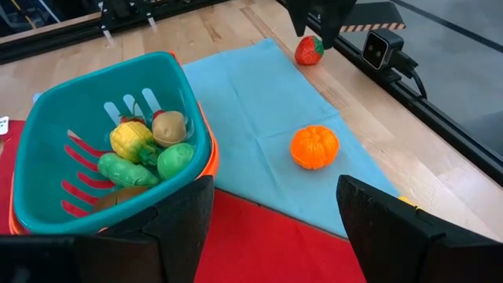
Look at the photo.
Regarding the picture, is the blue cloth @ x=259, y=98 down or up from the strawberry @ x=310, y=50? down
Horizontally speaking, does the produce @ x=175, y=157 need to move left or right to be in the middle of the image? right
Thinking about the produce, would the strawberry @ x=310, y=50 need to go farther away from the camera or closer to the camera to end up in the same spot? closer
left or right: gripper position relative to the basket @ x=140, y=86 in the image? right
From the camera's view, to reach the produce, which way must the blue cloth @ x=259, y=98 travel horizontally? left
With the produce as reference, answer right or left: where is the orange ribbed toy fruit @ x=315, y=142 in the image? right
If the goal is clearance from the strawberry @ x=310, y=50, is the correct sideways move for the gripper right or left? left
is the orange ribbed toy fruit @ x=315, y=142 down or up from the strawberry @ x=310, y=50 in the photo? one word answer down
